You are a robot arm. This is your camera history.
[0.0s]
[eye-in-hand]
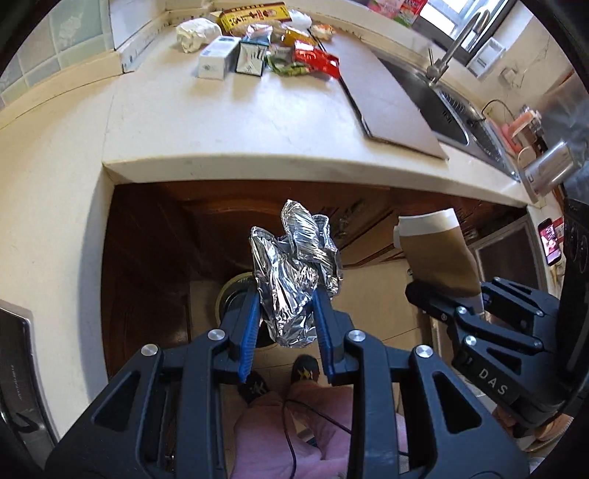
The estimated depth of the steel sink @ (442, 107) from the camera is 19.3 inches.
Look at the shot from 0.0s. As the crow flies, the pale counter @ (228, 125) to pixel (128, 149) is 3.8 inches.
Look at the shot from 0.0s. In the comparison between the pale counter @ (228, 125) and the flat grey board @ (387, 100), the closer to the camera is the pale counter.
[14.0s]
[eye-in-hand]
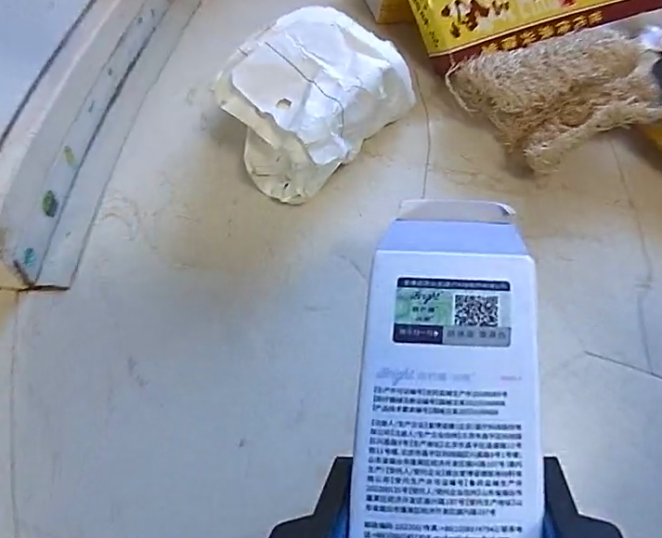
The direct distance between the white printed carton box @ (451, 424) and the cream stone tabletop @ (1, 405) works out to 6.7 inches.
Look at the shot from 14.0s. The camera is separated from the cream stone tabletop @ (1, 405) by 7.2 inches.
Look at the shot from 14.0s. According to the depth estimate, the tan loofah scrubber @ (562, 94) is 8.2 inches from the camera.
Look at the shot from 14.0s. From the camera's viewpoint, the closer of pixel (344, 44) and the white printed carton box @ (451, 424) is the white printed carton box @ (451, 424).
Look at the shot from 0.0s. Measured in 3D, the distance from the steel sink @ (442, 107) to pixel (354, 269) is 29.5 inches.
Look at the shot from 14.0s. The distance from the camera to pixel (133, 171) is 9.1 inches.
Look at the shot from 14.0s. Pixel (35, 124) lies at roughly 7.9 inches from the camera.
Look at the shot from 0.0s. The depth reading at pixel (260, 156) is 7.4 inches.
